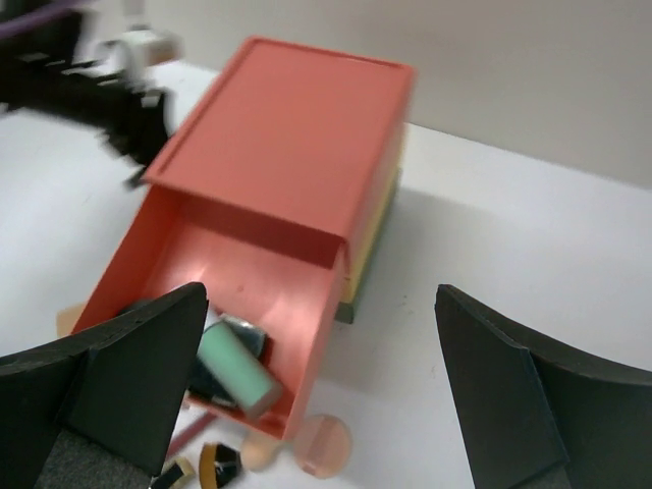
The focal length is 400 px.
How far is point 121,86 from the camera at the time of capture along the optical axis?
1.442 ft

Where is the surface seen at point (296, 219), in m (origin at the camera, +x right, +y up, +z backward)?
(-0.029, 0.017, -0.309)

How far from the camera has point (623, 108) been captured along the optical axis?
47.7 centimetres

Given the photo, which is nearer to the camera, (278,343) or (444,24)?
(278,343)

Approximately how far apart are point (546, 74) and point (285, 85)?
32.5cm

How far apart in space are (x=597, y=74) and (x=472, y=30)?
0.153 meters

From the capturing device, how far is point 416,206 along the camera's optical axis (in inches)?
22.40

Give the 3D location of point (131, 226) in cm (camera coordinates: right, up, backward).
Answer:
(-17.3, 1.3, -33.8)

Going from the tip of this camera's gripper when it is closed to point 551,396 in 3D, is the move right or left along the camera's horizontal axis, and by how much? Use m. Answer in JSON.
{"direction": "right", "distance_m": 0.044}

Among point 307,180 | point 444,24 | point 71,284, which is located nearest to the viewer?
point 307,180

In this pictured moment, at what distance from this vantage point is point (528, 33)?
17.71 inches

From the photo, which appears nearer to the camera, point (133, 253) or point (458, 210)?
point (133, 253)

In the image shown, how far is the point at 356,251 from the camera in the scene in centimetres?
35.1

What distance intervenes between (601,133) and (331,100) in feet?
1.259

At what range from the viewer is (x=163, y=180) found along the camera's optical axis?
335mm

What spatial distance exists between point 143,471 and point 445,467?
0.390 meters

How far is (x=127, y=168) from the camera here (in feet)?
2.082

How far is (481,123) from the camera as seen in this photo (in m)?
0.588

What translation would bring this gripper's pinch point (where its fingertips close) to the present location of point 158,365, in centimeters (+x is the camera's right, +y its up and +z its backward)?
(-4.3, -1.5, 3.9)

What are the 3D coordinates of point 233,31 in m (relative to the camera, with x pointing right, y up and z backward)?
(-0.163, 0.338, -0.638)

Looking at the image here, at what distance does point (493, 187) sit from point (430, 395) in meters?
0.307

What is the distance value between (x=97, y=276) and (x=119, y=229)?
75 millimetres

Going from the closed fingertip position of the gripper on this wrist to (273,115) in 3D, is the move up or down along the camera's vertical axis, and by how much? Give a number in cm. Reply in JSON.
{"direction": "up", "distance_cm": 13.5}

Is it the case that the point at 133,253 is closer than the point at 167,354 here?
No

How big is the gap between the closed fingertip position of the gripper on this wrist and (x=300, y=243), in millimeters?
220

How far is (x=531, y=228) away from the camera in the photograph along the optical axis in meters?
0.540

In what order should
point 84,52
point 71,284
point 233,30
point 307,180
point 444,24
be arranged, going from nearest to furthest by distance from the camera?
point 307,180, point 84,52, point 444,24, point 71,284, point 233,30
